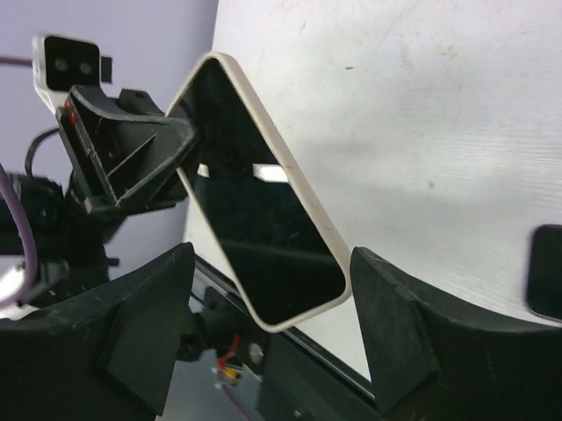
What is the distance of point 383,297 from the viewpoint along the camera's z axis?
104mm

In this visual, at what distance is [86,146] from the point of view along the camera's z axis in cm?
24.7

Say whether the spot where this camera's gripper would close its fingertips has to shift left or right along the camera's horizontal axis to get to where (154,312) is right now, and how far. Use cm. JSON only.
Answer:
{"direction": "left", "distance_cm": 3.3}

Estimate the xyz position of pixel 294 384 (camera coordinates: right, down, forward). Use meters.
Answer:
(0.021, 0.238, 0.465)

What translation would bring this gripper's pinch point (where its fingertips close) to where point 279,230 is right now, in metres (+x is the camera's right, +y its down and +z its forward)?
(0.003, -0.008, 0.029)

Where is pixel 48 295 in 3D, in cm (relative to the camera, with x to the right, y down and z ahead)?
(-21.3, 7.9, 31.6)

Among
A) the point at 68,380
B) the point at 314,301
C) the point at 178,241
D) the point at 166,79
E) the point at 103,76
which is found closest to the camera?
the point at 68,380

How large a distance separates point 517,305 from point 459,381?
26.7cm

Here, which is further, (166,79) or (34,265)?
(166,79)

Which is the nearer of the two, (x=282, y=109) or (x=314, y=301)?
(x=314, y=301)

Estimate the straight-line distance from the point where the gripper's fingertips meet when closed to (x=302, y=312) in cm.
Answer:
4.8

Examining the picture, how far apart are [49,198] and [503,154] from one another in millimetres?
381

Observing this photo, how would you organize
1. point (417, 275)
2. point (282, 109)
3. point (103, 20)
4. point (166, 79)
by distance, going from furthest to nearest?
point (166, 79)
point (103, 20)
point (282, 109)
point (417, 275)

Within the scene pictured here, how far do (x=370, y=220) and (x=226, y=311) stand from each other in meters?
0.318

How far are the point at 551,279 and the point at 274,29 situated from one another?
0.500 metres

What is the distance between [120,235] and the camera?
731mm

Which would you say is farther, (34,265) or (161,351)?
(34,265)

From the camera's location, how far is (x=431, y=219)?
33.4cm

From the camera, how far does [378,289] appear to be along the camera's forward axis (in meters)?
0.109

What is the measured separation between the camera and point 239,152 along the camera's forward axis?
0.189m

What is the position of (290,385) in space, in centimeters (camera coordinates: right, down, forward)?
(1.5, 24.3, 47.3)

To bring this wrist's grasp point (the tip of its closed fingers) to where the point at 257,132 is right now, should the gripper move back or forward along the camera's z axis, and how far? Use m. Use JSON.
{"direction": "forward", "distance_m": 0.027}

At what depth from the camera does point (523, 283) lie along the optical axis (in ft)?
0.888

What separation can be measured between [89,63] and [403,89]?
11.81 inches

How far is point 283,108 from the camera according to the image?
20.66 inches

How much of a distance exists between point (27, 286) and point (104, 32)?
20.60 inches

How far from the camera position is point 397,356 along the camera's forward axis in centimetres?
9.3
